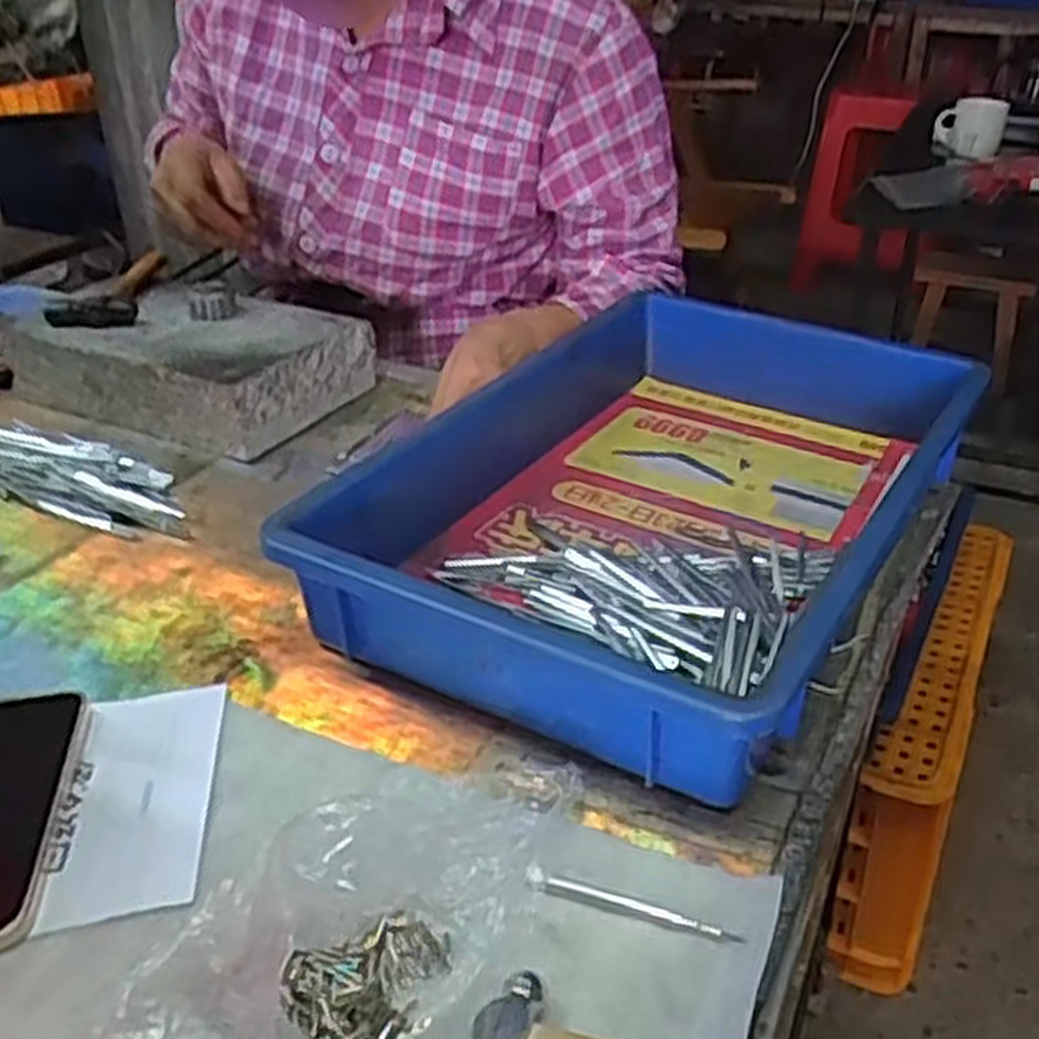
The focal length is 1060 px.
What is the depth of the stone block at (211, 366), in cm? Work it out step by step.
Edge pixels: (3, 328), (359, 399)
True size: about 28.6 cm
Size in the image = sqrt((359 - 3)^2 + (399 - 328)^2) = 363 px
Distance = focal length * true size / size in the image = 1060 * 28.6 / 363 = 83.5 cm
